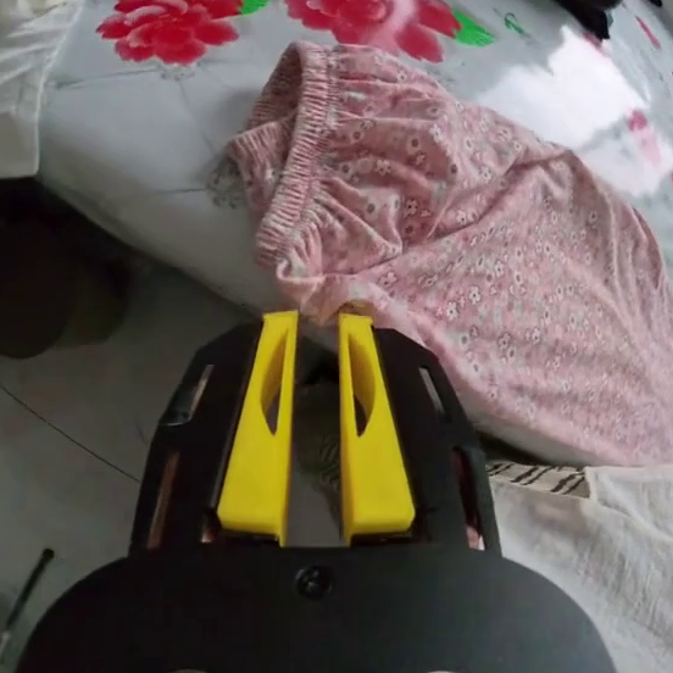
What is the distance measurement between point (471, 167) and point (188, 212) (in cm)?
20.6

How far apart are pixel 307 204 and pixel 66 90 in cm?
23.0

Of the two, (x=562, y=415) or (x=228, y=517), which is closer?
(x=228, y=517)

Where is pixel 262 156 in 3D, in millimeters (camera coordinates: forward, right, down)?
(195, -46, -113)

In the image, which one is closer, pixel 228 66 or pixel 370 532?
pixel 370 532

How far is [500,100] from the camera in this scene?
29.9cm

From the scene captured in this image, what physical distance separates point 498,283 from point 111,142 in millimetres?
326

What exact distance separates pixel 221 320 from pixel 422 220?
2.967ft

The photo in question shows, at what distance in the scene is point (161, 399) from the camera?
0.96 metres

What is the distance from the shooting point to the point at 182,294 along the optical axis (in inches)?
39.11

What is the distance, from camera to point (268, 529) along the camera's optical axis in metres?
0.06

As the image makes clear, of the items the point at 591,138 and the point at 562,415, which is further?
the point at 591,138

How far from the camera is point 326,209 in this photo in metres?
0.20

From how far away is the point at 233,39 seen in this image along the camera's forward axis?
21.7 cm

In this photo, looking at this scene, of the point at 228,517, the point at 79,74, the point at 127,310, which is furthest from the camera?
the point at 127,310

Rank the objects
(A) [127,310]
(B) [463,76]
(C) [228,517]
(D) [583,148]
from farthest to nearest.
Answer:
(A) [127,310]
(D) [583,148]
(B) [463,76]
(C) [228,517]

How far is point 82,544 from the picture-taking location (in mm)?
853

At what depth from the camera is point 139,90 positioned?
7.64 inches

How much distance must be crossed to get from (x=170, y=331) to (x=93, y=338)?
0.24m

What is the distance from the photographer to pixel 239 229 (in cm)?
22.1

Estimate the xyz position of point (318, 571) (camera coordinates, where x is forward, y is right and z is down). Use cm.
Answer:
(5.2, -0.3, 4.1)

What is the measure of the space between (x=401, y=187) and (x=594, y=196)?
0.27 metres

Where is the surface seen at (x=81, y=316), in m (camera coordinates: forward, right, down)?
(0.642, -0.573, -0.038)
